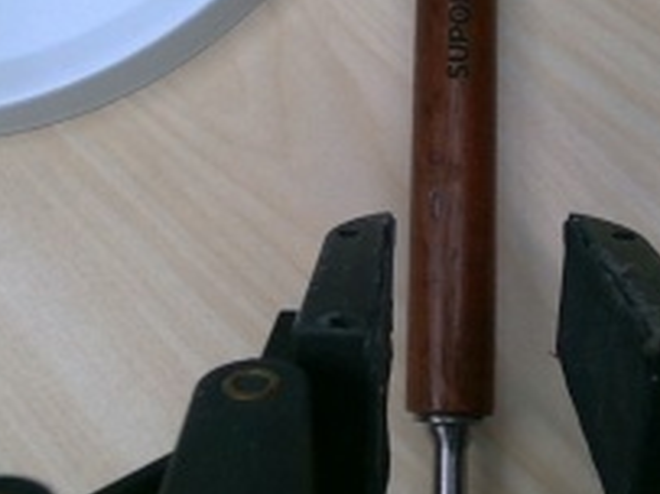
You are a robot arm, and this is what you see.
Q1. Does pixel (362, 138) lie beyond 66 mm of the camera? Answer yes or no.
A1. Yes

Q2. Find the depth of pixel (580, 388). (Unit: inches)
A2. 3.6

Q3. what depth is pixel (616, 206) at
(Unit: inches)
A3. 5.9

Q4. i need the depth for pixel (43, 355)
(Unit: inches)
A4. 6.5

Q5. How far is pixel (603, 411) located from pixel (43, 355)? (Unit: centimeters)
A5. 12.6

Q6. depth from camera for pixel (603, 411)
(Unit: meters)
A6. 0.084

